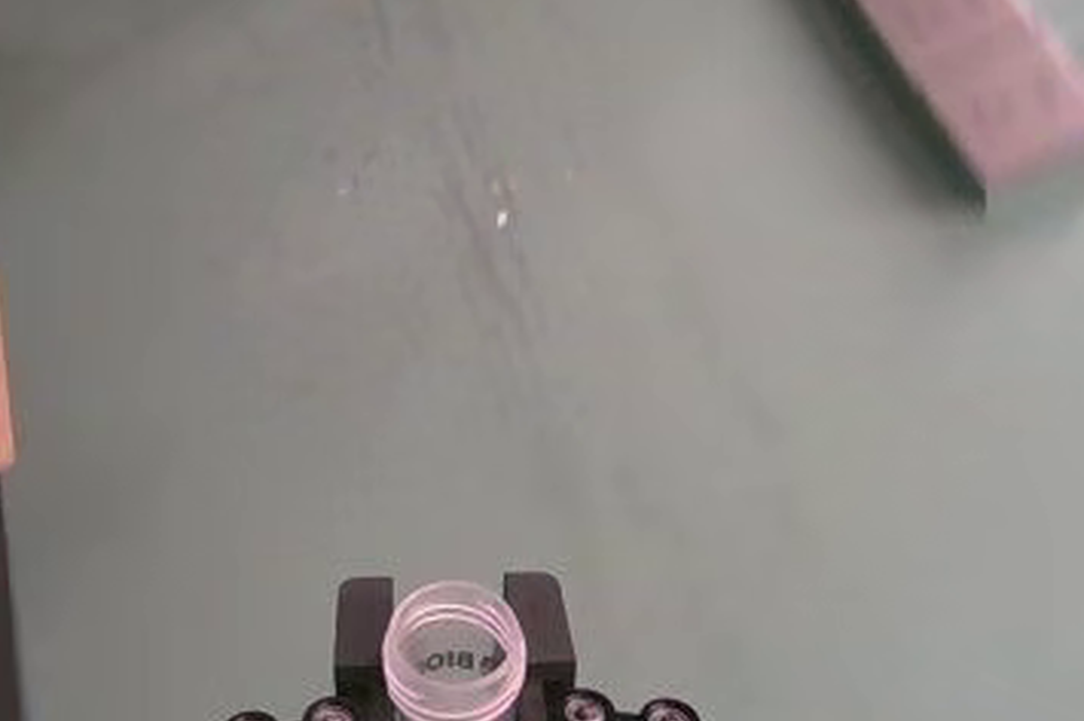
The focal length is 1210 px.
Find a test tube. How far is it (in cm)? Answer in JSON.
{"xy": [450, 655], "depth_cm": 14.5}
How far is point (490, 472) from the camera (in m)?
0.802
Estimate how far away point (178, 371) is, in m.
0.924
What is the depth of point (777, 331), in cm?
77.6
